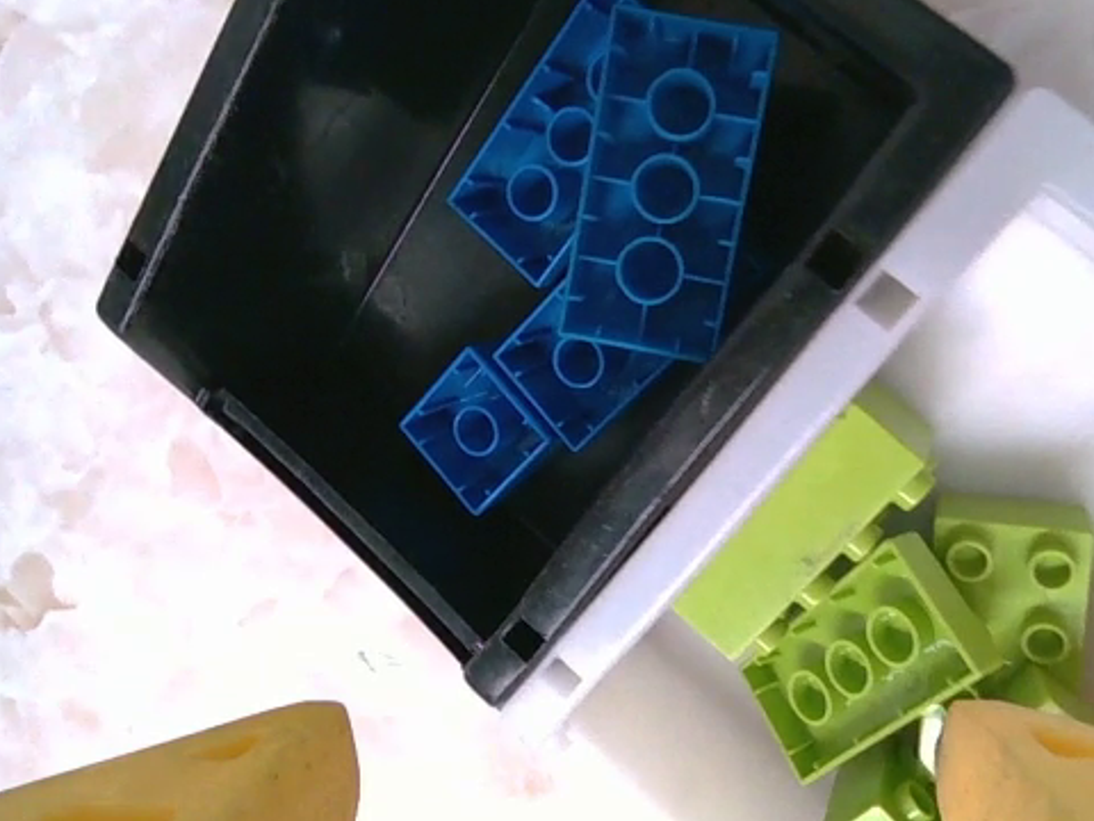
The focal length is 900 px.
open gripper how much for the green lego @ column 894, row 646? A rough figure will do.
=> Approximately 31 millimetres
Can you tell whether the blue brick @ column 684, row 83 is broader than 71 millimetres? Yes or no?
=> No
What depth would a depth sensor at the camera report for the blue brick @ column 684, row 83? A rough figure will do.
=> Approximately 173 millimetres
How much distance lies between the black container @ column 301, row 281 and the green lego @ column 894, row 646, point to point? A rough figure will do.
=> Approximately 167 millimetres
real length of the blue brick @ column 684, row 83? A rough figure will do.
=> Approximately 64 millimetres
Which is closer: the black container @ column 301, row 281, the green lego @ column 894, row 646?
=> The green lego
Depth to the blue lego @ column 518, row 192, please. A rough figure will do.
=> Approximately 211 millimetres
